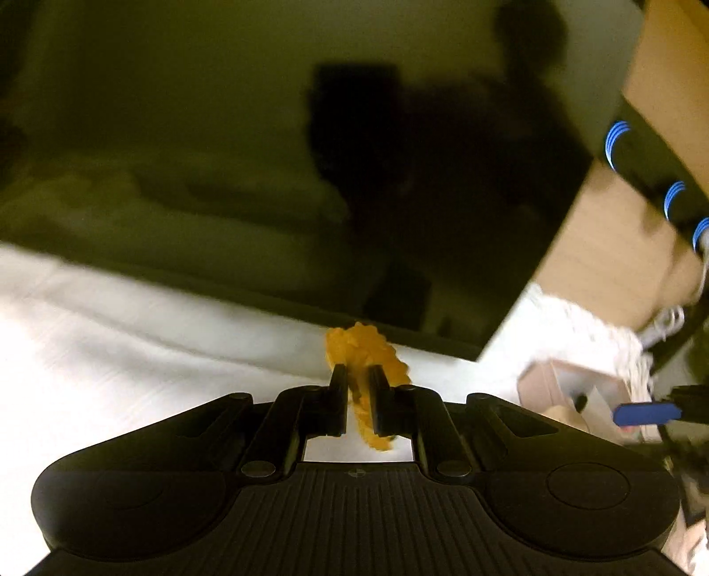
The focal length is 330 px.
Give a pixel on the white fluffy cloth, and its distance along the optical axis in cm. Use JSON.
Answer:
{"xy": [133, 332], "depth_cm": 21.9}

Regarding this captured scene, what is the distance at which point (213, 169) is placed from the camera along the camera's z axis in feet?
0.700

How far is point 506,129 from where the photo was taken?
0.194 metres

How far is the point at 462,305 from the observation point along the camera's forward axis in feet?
0.951

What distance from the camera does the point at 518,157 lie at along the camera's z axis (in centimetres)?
20.6

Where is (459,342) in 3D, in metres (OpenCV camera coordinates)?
(0.102, 0.048, 0.320)

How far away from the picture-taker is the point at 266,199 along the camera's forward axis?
0.230 meters

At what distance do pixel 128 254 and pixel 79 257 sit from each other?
6.6cm

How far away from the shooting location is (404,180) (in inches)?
8.73

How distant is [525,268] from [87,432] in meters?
0.377

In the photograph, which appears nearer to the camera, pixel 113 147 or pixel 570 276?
pixel 113 147

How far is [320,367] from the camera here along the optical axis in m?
0.275

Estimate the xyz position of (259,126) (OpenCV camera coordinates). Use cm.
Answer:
(-6.6, -11.3, 19.6)

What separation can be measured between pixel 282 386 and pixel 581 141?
30.2cm

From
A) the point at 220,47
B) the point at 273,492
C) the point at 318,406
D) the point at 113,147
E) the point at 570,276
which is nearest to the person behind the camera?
the point at 273,492

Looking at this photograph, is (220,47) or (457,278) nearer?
(220,47)

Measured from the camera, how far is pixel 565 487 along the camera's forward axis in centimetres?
4.6

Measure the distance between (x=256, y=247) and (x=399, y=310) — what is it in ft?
0.443
